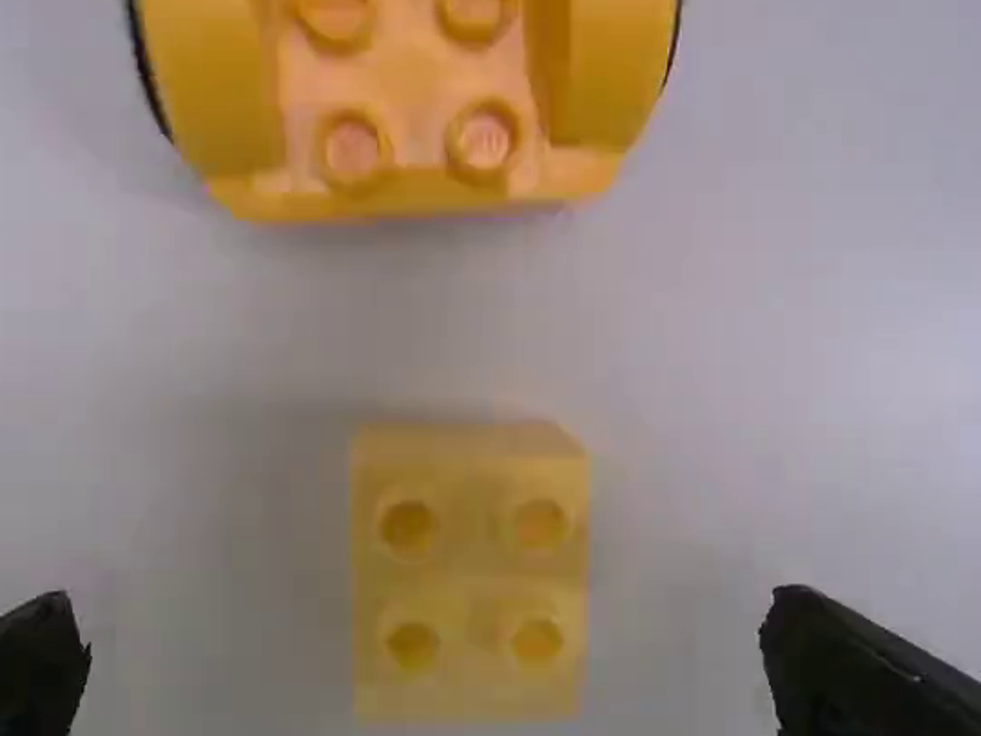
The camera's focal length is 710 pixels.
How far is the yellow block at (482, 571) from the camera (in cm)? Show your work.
Real span ≈ 3.1 cm
Opposite edges: (352, 571), (586, 571)
Span in pixels = 586 - 352 = 234 px
Distance = focal length · real span / span in pixels = 710 · 3.1 / 234 = 9.4 cm
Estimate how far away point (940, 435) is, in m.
0.12
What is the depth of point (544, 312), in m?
0.11
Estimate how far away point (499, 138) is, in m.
0.08
